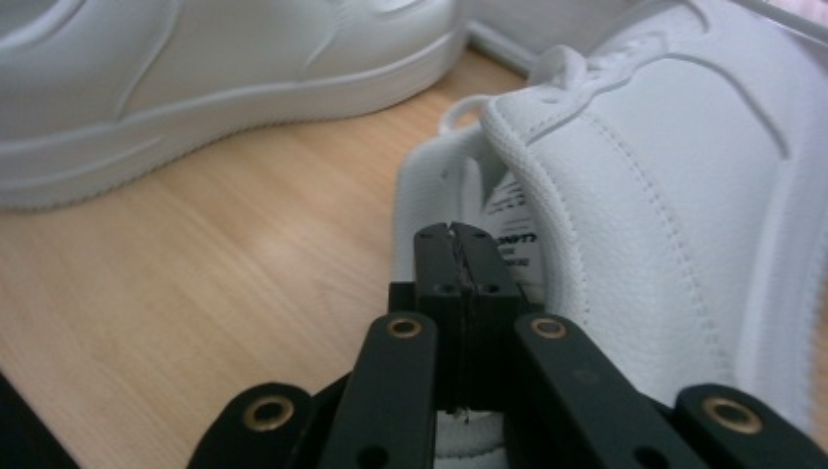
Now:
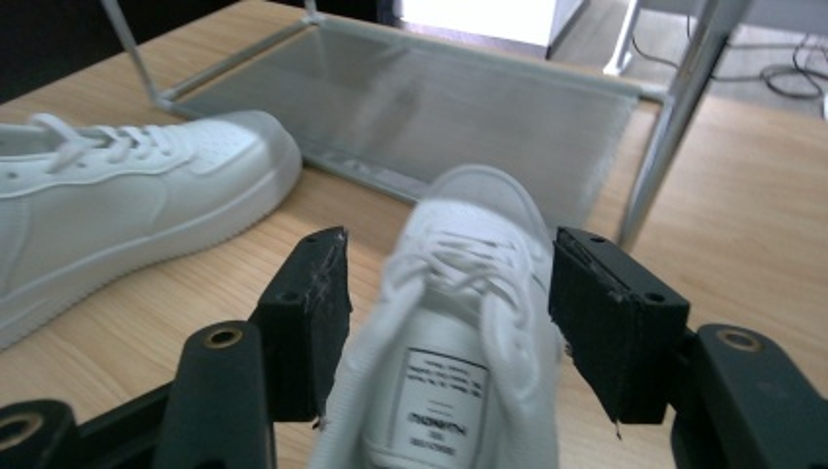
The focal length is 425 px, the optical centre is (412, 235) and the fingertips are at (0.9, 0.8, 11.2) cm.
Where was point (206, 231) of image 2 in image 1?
[359, 93]
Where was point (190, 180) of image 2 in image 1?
[366, 17]
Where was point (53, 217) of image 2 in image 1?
[205, 20]
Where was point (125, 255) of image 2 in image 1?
[265, 101]
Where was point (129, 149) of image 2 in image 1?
out of view
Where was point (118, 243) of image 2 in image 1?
[263, 82]
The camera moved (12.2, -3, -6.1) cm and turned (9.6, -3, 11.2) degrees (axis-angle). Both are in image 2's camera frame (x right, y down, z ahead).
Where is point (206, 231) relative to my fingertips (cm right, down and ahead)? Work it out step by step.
Match in image 1: (359, 93)
Lens distortion: small
With the camera's turn undone = (359, 93) rotated by (-9.6, 3, -11.2) degrees = (364, 179)
Disparity in x = 364 - 206 = 158 px
Pixels from centre = 364 - 412 = -48 px
Depth = (focal length · move right - pixels from centre · move ahead) / disparity = (425 · 12.2 - (-48) · (-6.1)) / 158 = (5185 - 292.8) / 158 = 4892.2 / 158 = 31.0 cm
Right of the camera = (x - centre x) · depth / focal length = (206 - 412) · 31.0 / 425 = -15.0 cm
Down from the camera = (y - centre y) · depth / focal length = (231 - 235) · 31.0 / 425 = -0.3 cm
From the fingertips = (right, down, depth) - fingertips = (-15.0, -0.3, 31.0) - (0.9, 0.8, 11.2) = (-15.9, -1.1, 19.8) cm
Between the fingers? no
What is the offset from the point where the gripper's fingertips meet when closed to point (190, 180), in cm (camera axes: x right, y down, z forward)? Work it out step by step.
Match in image 1: (366, 17)
Lens distortion: small
With the camera's turn undone = (366, 17) rotated by (-9.6, 3, -11.2) degrees = (359, 111)
Disparity in x = 359 - 190 = 169 px
Pixels from centre = 359 - 412 = -53 px
Depth = (focal length · move right - pixels from centre · move ahead) / disparity = (425 · 12.2 - (-53) · (-6.1)) / 169 = (5185 - 323.3) / 169 = 4861.7 / 169 = 28.8 cm
Right of the camera = (x - centre x) · depth / focal length = (190 - 412) · 28.8 / 425 = -15.0 cm
Down from the camera = (y - centre y) · depth / focal length = (180 - 235) · 28.8 / 425 = -3.7 cm
From the fingertips = (right, down, depth) - fingertips = (-15.0, -3.7, 28.8) - (0.9, 0.8, 11.2) = (-15.9, -4.5, 17.6) cm
Between the fingers? no
